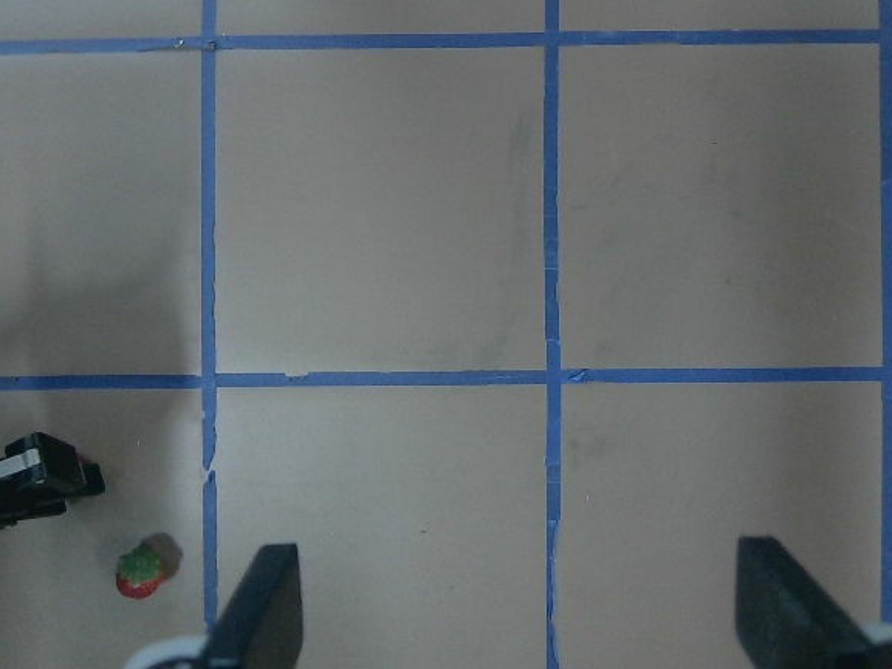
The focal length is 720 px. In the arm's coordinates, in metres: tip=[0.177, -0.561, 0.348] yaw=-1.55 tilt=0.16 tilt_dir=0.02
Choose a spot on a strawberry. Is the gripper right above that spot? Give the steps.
Strawberry: pixel (138, 569)
Where the gripper would land: (482, 408)
Offset right in the image ≈ -0.234 m
Offset up in the image ≈ -0.101 m
Image right, in the arm's axes = (cos(yaw), sin(yaw)) = (cos(-1.55), sin(-1.55)) = (0.021, -1.000)
Image up, in the arm's axes = (-sin(yaw), cos(yaw)) = (1.000, 0.021)
Move = offset right × image right + offset up × image up = -0.234 × (0.021, -1.000) + (-0.101) × (1.000, 0.021) = (-0.106, 0.232) m
Target = tip + move = (0.177, -0.561) + (-0.106, 0.232) = (0.071, -0.329) m
Distance to move = √((-0.106)² + 0.232²) = 0.255 m
Lined up (within 0.02 m)? 0.255 ≥ 0.02, so no
